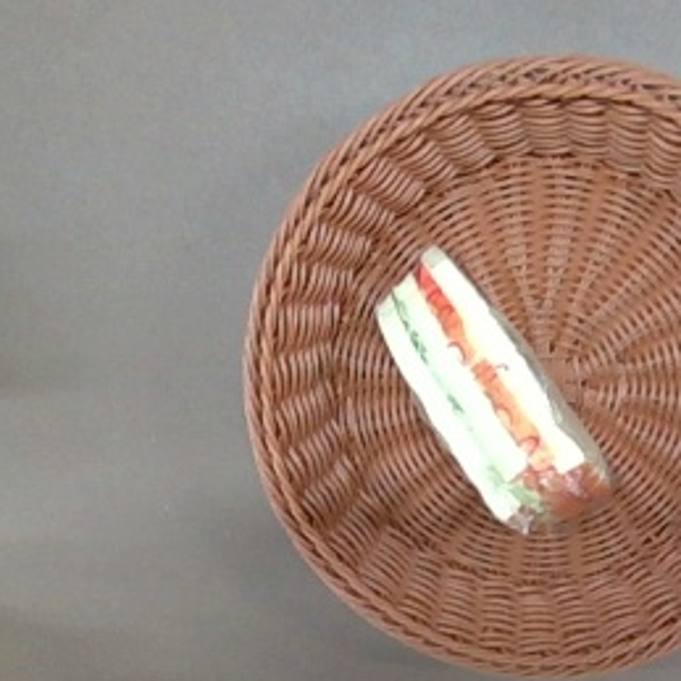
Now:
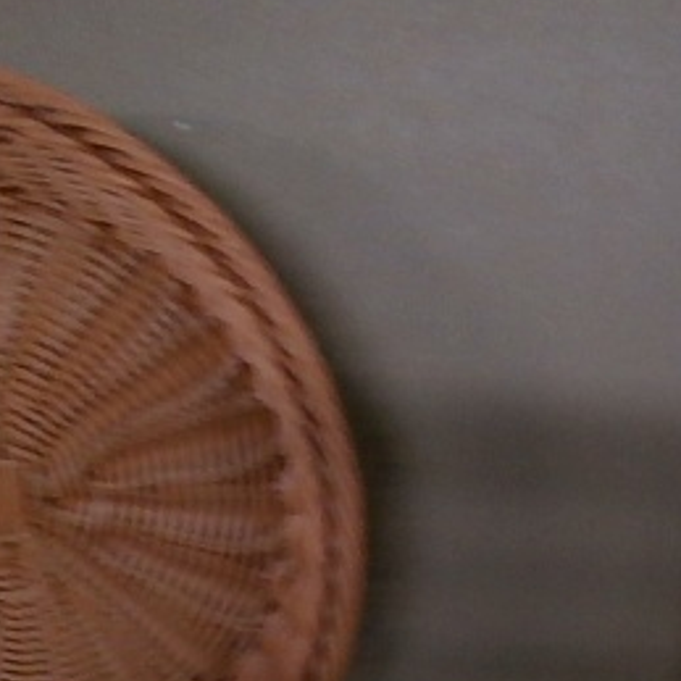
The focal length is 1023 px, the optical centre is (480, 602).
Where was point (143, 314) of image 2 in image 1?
[663, 234]
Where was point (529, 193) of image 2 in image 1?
out of view
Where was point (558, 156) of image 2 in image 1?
out of view
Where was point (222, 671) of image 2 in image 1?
out of view
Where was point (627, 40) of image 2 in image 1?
out of view
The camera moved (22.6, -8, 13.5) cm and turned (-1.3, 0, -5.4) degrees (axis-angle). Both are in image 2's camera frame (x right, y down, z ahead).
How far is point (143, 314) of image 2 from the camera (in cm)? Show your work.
Match in image 1: (663, 234)
Lens distortion: small
Corrected for the turn = (663, 234) rotated by (1.3, 0, 5.4) degrees = (700, 227)
Parallax in x = 700 - 143 = 557 px
Pixels from centre = 700 - 480 = 220 px
Depth = (focal length * move right - pixels from centre * move ahead) / parallax = (1023 * 22.6 - 220 * 13.5) / 557 = (23119.8 - 2970) / 557 = 20149.8 / 557 = 36.2 cm
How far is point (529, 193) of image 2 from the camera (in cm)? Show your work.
Match in image 1: out of view, so can't triangulate
Depth by eye ~ 34.9 cm
